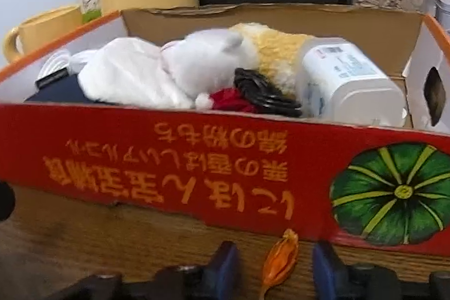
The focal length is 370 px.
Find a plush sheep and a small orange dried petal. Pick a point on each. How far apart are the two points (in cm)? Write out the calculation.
Plush sheep: at (215, 62), depth ≈ 23.4 cm
Small orange dried petal: at (280, 264), depth ≈ 16.0 cm
Offset in the image plane ≈ 11.8 cm
Depth offset = 23.4 − 16.0 = 7.4 cm
Distance = √(offset in the image plane² + depth offset²) = √(11.8² + 7.4²) = 13.9 cm
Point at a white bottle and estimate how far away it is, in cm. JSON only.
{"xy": [344, 84], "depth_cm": 18.3}
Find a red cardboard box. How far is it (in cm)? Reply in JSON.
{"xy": [195, 171], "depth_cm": 16.8}
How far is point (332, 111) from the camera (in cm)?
18.7
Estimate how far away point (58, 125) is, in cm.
17.2
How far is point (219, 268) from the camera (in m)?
0.11
